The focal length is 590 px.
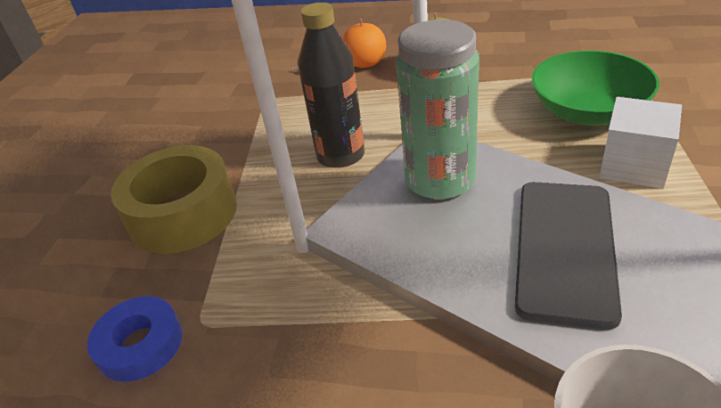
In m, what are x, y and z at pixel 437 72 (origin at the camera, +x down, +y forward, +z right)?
(-0.105, 0.468, 0.061)

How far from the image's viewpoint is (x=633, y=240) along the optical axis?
494 millimetres

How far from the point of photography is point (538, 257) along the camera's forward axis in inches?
18.90

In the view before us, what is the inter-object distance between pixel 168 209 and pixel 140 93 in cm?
34.4

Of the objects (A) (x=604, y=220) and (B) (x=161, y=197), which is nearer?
(A) (x=604, y=220)

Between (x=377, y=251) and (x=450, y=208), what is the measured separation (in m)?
0.085

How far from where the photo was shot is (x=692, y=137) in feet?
2.018

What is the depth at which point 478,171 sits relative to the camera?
0.584m

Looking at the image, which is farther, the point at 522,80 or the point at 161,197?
the point at 522,80

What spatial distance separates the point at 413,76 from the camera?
0.475m

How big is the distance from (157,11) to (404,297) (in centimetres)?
80.1

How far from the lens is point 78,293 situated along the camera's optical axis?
544 millimetres

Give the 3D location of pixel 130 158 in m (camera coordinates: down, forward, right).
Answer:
(-0.055, 0.703, -0.275)

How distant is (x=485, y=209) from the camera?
54.2 centimetres

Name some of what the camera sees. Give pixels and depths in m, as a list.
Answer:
- bowl (592, 84): 0.696 m
- bottle (330, 90): 0.579 m
- phone (567, 257): 0.477 m

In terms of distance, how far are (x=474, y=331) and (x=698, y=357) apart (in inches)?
6.07

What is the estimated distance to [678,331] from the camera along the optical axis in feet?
1.389
